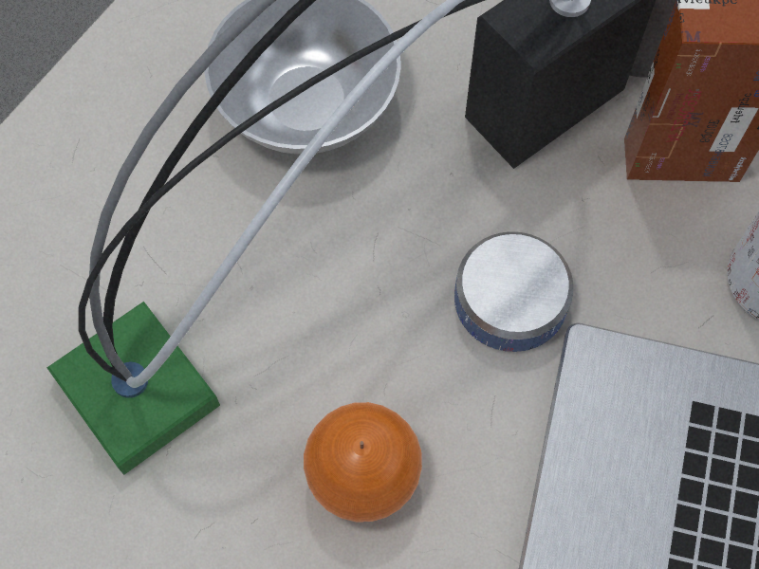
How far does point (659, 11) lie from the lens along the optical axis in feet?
2.858

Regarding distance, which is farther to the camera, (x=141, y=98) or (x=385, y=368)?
(x=141, y=98)

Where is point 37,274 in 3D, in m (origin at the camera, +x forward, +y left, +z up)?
(0.882, 0.259, 0.008)

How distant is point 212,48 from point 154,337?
28.8cm

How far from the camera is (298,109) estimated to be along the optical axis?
36.79 inches

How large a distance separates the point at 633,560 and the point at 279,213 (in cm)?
36.6

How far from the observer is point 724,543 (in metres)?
0.788

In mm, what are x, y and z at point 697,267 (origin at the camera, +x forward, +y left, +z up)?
(884, -242, 13)

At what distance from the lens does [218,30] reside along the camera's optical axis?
905 millimetres

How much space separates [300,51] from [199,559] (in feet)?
1.359

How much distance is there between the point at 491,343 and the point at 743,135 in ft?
0.780

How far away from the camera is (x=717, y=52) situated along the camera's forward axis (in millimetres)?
753

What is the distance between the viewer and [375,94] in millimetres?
922

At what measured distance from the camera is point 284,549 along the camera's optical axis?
2.625 ft

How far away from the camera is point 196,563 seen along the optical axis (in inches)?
31.36

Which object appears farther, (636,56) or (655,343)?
(636,56)
